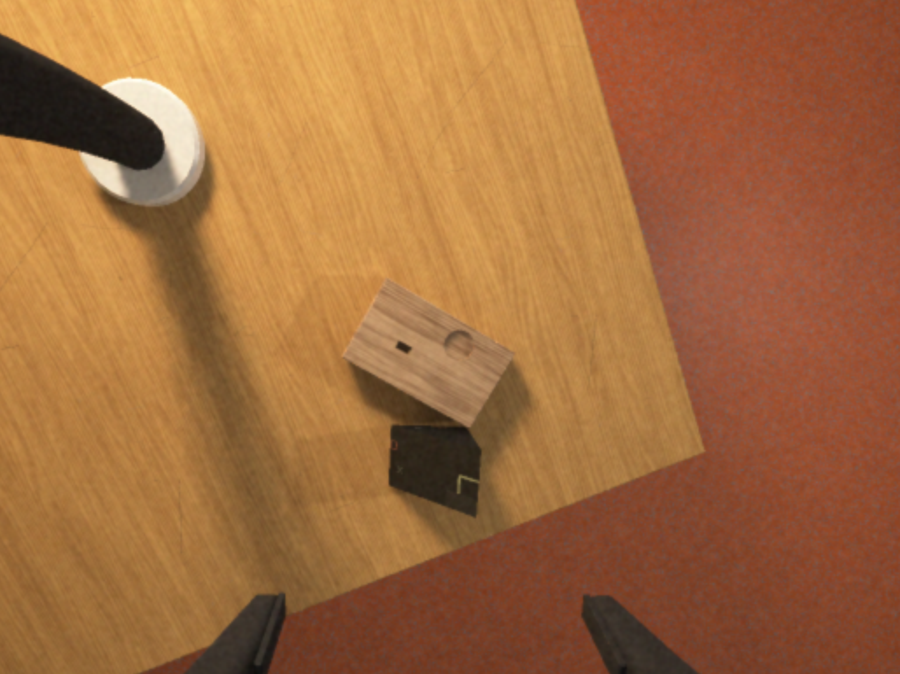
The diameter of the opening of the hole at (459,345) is 0.025 m.
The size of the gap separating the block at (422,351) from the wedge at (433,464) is 0.006 m.
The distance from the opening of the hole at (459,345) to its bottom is 0.003 m.
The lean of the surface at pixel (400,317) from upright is 90°.
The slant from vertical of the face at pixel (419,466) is 44°.
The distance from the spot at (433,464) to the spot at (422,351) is 0.096 m.
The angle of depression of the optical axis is 80°.
